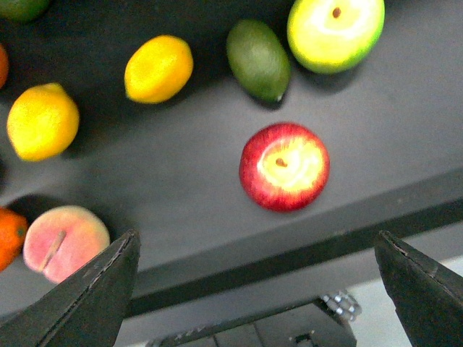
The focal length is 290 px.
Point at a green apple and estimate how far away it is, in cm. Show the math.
Location: (335, 32)
Endpoints: (287, 37), (379, 37)
Apparent size = 379 - 287 = 92 px
Real size ≈ 8.1 cm
Distance from the camera = focal length · real size / apparent size = 290 · 8.1 / 92 = 25.5 cm
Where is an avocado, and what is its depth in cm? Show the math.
Location: (258, 59)
Endpoints: (236, 24), (280, 99)
Apparent size = √((280 - 236)² + (99 - 24)²) = 87 px
Real size ≈ 8.7 cm
Distance from the camera = focal length · real size / apparent size = 290 · 8.7 / 87 = 29.0 cm
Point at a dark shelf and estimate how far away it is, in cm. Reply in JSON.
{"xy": [181, 189], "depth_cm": 33.6}
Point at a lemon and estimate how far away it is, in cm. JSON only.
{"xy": [42, 121], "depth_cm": 31.5}
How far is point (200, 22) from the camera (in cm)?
34.1
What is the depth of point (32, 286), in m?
0.36
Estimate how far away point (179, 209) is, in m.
0.33
